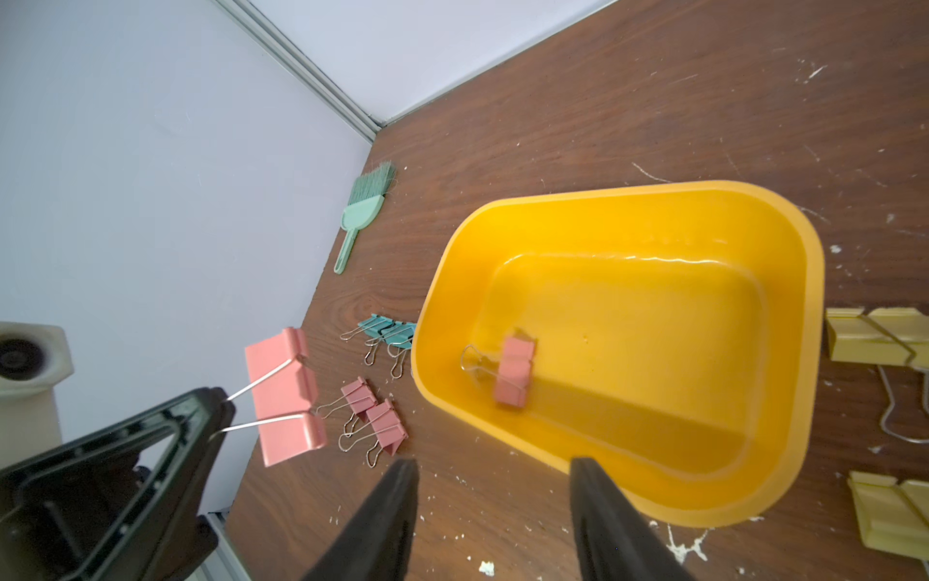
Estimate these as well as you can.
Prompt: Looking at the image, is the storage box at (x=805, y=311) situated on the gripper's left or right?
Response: Right for the storage box at (x=805, y=311).

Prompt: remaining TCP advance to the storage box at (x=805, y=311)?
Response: Looks like 6.1 centimetres.

